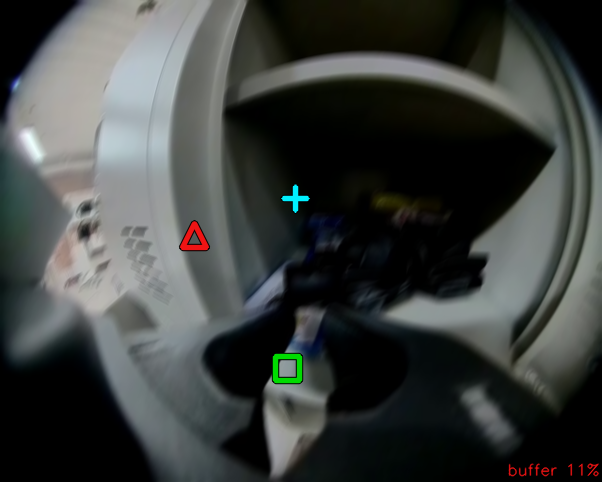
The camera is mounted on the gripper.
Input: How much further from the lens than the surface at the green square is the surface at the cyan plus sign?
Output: 18.7 centimeters
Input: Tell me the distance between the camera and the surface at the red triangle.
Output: 6.0 centimeters
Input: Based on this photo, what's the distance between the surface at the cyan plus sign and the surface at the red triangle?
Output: 22.4 centimeters
